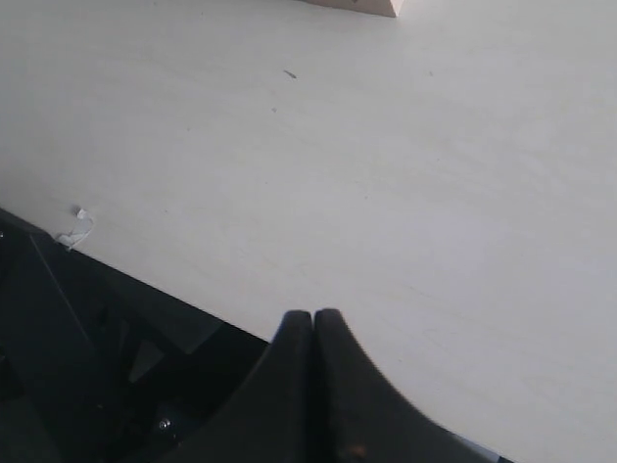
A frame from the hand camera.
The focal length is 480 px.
Input: For this image, determine the depth of the surface at x=594, y=256. A rough figure will do.
Output: 0.32 meters
Input: What's the depth of the surface at x=26, y=374 in this frame? A rough figure will do.
Output: 0.51 meters
Input: Report the depth value at the surface at x=197, y=367. A rough figure will do.
Output: 0.59 meters
Input: the depth at the surface at x=431, y=382? A rough figure will do.
Output: 0.36 meters
Input: Not the pixel distance, the real one: how far is the surface at x=594, y=256 from the surface at x=431, y=382? A rough figure will do.
Output: 0.14 meters
Input: distance from camera to the surface at x=184, y=85? A rough figure will do.
Output: 0.45 meters
Input: What is the Euclidean distance between the surface at x=26, y=374 and the surface at x=197, y=367? A rough figure will do.
Output: 0.18 meters
